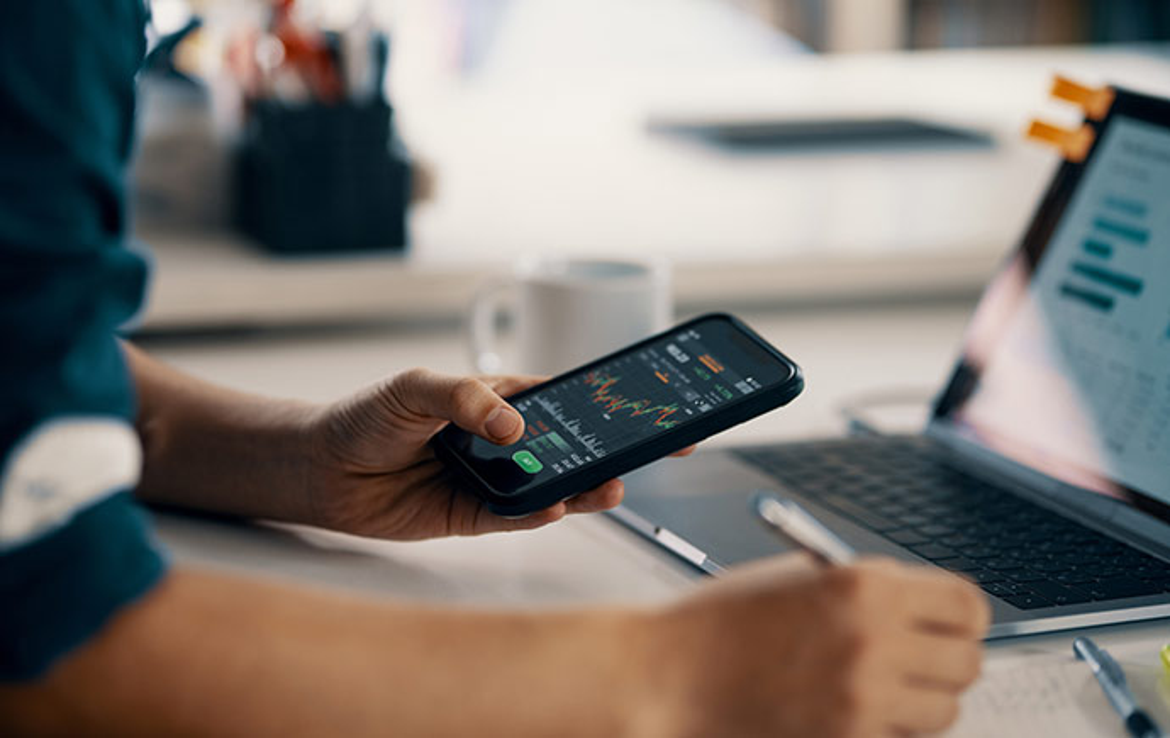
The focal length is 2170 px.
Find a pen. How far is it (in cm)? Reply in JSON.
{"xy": [802, 530], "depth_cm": 71.0}
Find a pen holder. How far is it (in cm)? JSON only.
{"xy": [323, 177], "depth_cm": 130.0}
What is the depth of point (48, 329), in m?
0.663
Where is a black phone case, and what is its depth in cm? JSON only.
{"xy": [635, 452], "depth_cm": 86.0}
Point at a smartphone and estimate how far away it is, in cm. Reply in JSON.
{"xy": [626, 413], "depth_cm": 88.6}
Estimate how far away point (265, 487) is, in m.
0.914
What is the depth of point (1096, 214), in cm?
100.1
